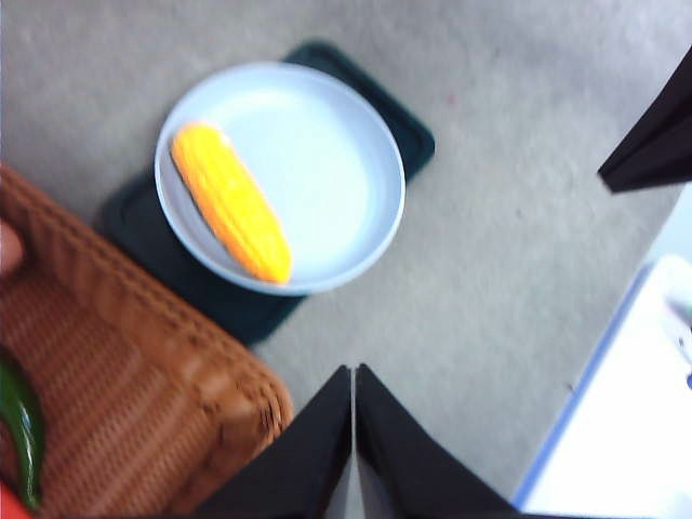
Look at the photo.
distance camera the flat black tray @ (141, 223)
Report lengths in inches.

15 in

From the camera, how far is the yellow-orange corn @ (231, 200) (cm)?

38 cm

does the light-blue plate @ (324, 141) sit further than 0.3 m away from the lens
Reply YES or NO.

YES

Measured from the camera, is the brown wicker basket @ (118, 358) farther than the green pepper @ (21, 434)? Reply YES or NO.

YES

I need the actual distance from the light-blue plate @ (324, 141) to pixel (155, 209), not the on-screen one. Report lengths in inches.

6 in

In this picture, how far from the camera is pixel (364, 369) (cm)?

12 cm

